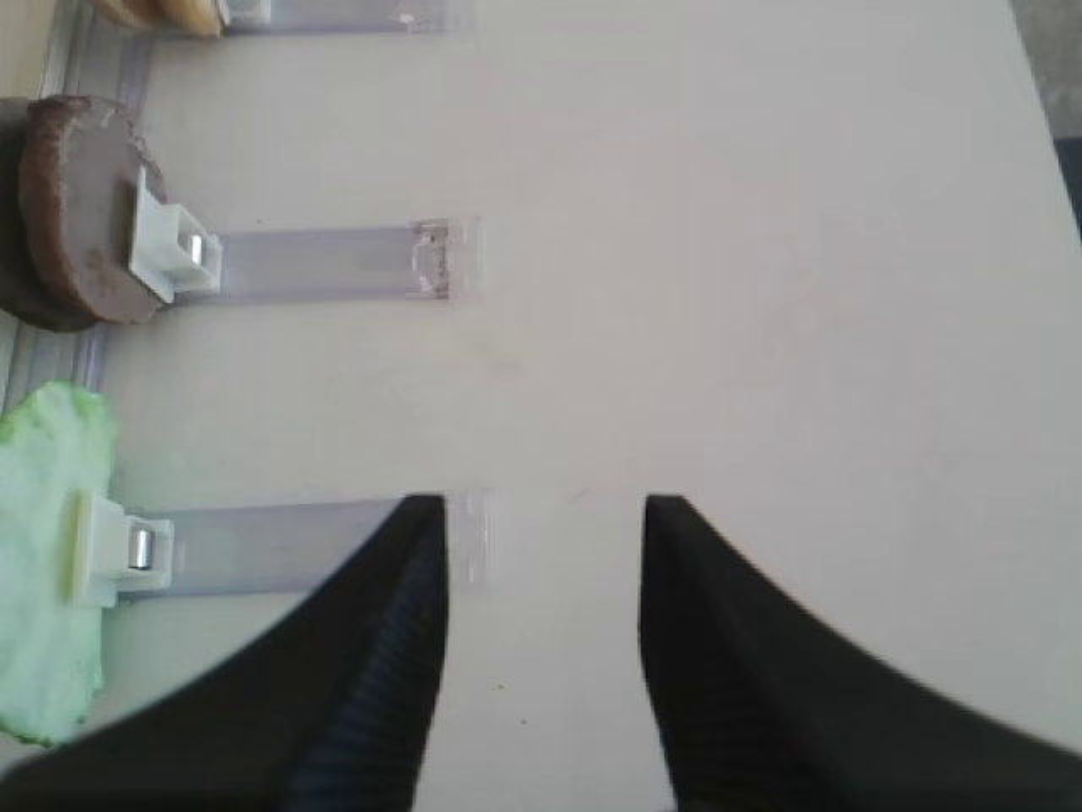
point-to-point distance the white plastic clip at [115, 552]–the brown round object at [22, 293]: 9.9 centimeters
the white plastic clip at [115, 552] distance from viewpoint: 29.6 centimeters
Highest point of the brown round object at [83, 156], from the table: 9.7 centimeters
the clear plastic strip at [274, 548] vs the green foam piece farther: The clear plastic strip
